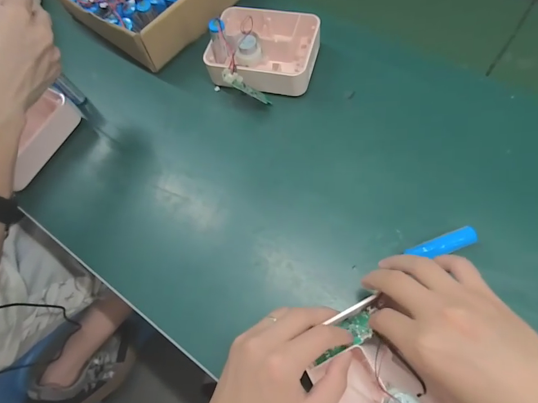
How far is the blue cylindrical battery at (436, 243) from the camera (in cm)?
36.5
